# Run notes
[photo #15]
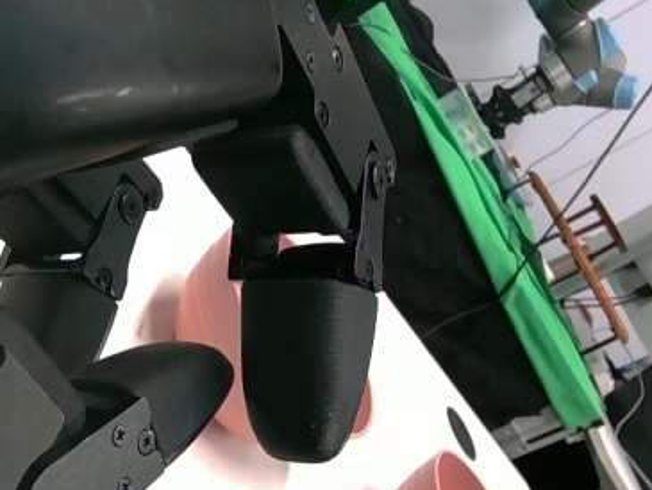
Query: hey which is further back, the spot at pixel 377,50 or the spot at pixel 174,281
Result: the spot at pixel 377,50
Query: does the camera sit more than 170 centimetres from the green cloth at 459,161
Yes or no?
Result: no
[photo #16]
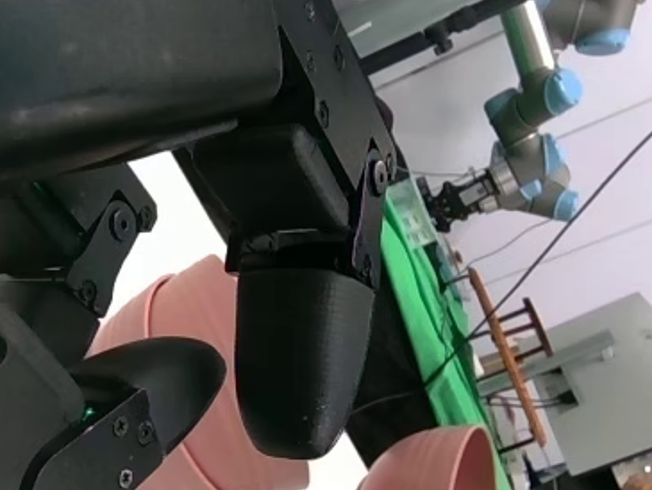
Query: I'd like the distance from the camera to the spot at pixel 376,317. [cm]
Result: 115.5 centimetres
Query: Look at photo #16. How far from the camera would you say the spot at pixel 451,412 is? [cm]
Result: 125.3 centimetres
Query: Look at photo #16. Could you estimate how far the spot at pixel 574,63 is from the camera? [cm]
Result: 244.2 centimetres
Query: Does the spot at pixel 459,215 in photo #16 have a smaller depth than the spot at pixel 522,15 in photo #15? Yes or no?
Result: yes
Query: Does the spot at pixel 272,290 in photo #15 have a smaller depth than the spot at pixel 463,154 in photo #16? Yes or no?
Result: yes
